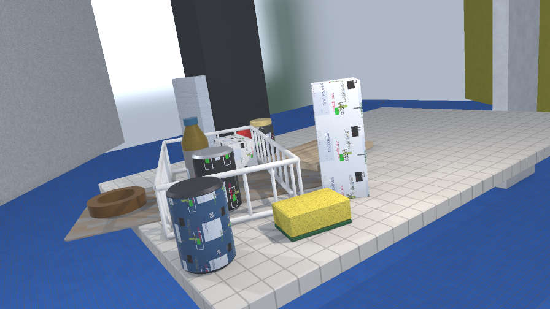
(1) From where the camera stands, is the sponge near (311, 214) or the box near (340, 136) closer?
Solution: sponge
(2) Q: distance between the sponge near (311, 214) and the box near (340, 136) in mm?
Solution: 161
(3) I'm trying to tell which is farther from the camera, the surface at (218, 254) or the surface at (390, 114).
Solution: surface at (390, 114)
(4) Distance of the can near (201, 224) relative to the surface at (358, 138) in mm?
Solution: 305
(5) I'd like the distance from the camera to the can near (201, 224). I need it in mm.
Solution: 463
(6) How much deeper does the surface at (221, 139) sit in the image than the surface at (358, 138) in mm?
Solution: 310
